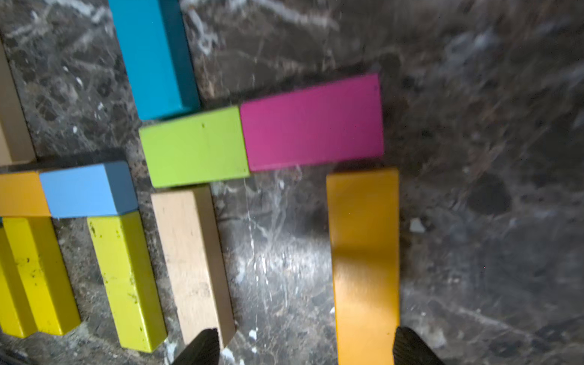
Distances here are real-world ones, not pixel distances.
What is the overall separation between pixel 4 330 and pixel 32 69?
21.2 centimetres

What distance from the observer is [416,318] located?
12.0 centimetres

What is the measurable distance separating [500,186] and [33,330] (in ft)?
1.160

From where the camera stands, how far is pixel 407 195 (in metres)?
0.112

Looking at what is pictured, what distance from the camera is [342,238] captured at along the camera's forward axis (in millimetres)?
107

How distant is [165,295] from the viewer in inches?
6.87

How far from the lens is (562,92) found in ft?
0.291

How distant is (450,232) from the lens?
109 millimetres

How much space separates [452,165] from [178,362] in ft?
0.394

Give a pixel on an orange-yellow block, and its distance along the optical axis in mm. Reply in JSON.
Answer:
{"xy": [364, 269], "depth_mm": 106}

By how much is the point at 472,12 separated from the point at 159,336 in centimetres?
23.9

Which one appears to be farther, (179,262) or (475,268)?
(179,262)

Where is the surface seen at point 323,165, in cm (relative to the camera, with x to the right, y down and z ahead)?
(1.6, -0.8, 12.3)

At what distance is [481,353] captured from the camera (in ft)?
0.368

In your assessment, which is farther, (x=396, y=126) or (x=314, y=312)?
(x=314, y=312)

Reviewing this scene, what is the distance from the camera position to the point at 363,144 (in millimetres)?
101

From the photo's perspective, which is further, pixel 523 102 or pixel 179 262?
pixel 179 262

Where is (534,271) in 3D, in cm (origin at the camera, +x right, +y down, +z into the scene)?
(10.2, 3.5, 10.0)
